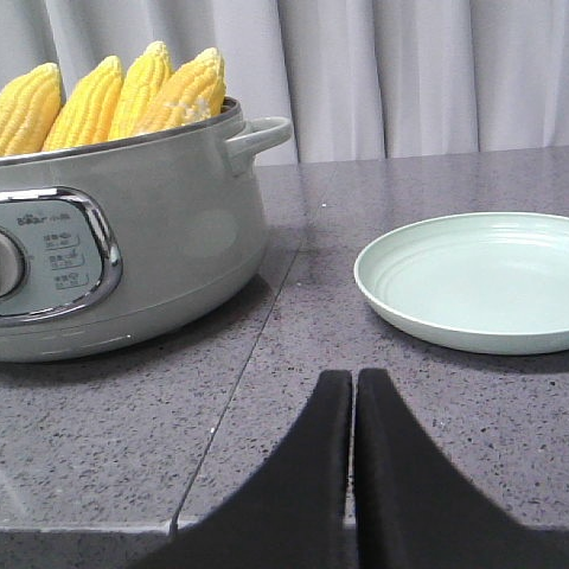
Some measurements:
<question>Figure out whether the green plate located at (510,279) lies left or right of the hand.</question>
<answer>Right</answer>
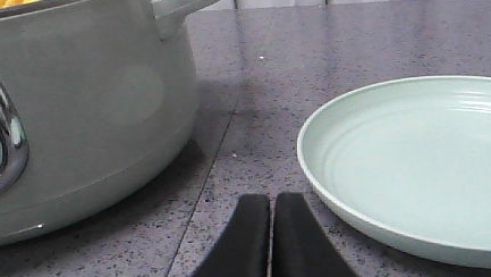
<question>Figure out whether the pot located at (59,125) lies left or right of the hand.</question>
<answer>Left</answer>
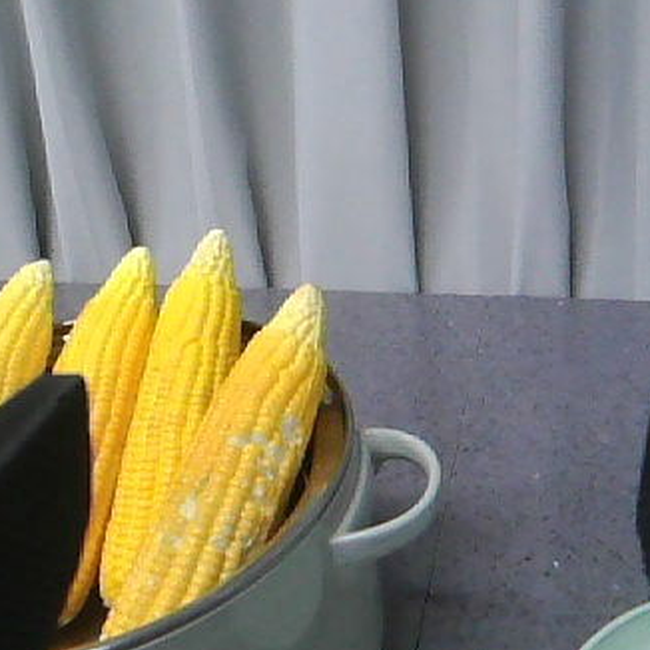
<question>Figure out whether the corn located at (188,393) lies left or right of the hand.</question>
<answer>Left</answer>
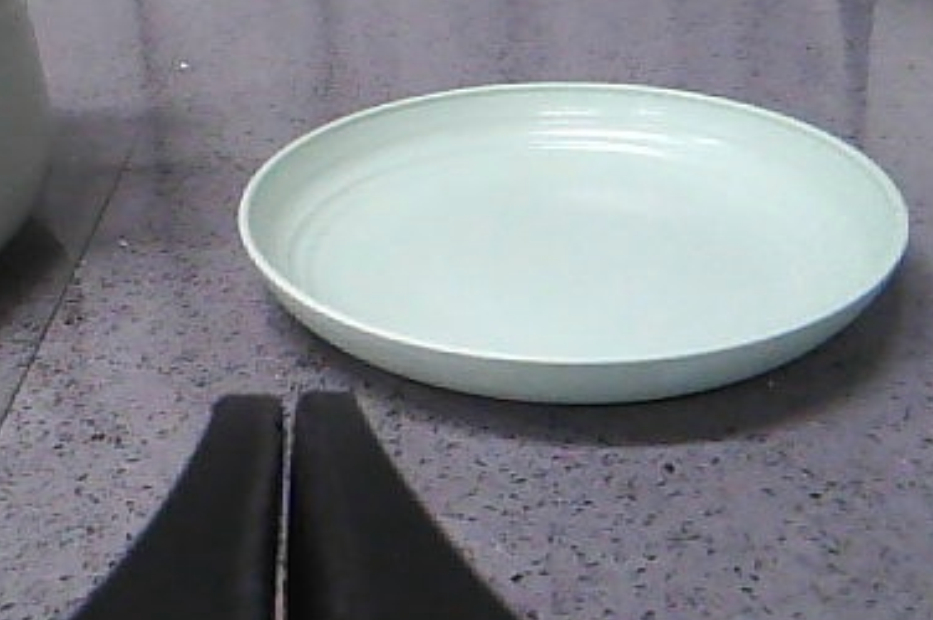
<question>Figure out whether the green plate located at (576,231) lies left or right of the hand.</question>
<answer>Right</answer>
